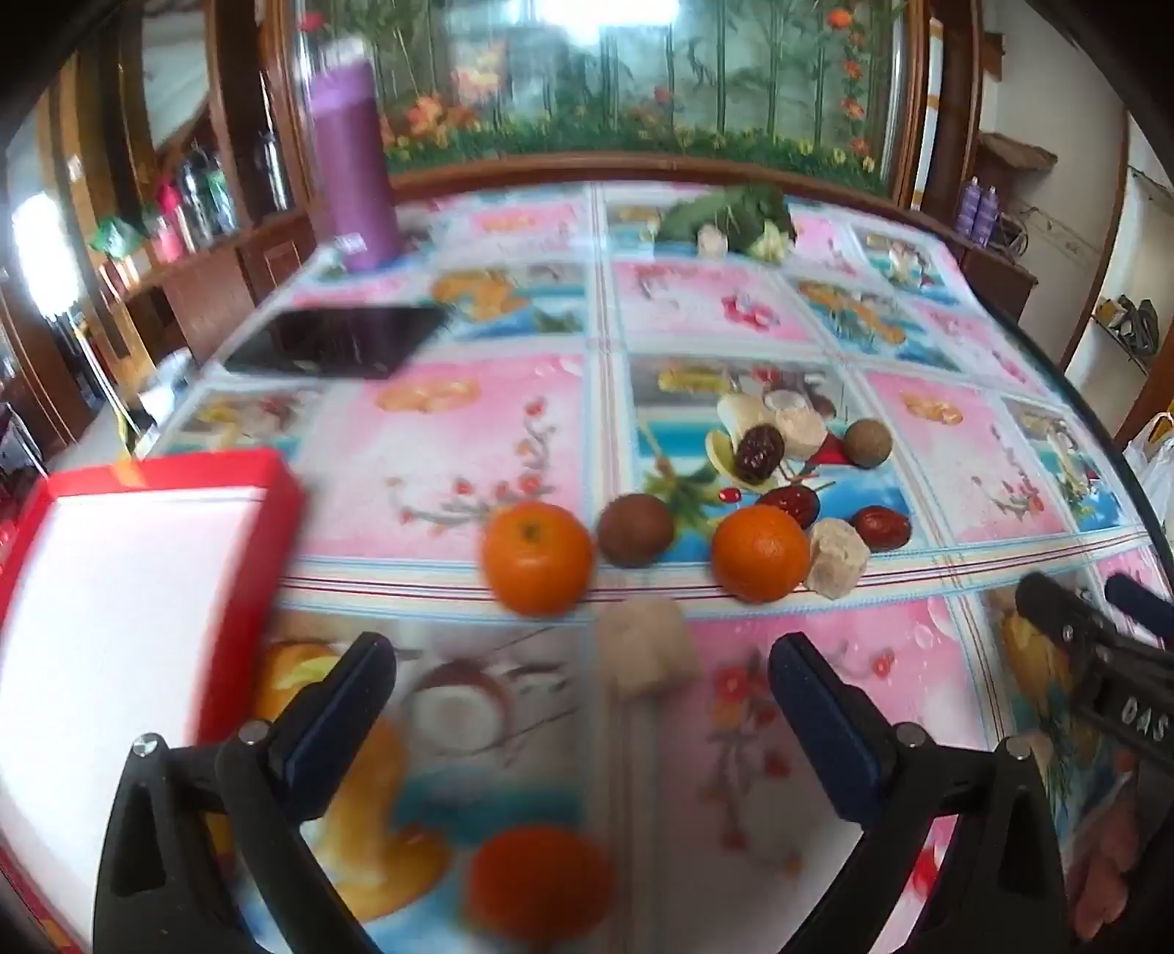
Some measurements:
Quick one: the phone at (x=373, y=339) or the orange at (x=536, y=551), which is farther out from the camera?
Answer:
The phone
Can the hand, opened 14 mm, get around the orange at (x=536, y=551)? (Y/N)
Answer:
N
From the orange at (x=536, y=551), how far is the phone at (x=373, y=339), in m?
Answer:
0.20 m
